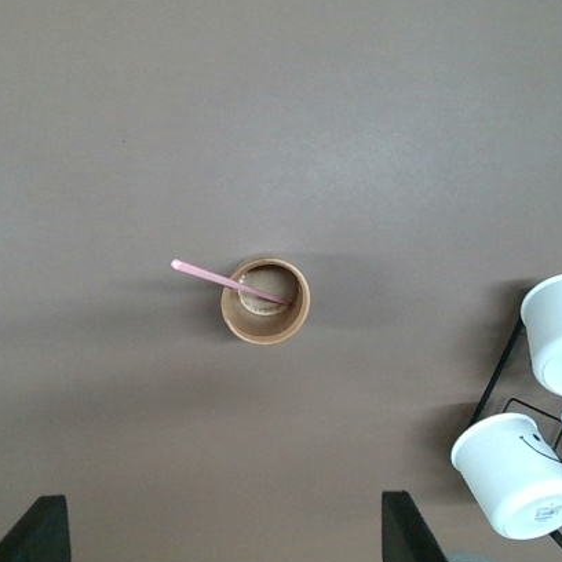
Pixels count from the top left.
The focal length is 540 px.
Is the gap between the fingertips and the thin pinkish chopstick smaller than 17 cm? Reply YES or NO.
NO
